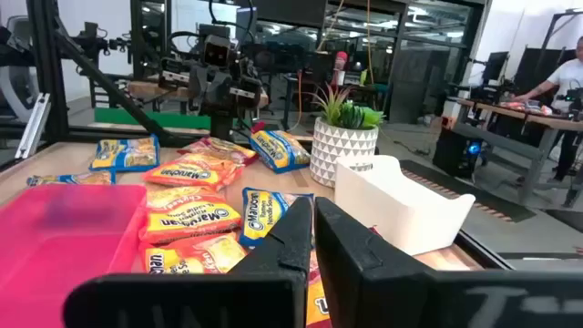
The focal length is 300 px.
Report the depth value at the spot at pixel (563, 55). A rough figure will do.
359 cm
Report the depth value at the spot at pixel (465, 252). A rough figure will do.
43 cm
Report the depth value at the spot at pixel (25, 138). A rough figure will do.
58 cm
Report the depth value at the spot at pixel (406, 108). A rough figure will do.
531 cm
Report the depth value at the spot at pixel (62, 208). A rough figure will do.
36 cm
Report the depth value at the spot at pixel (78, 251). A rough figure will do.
34 cm
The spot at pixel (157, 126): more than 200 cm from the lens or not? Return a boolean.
False
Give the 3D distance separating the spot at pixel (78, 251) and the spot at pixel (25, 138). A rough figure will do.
39 cm
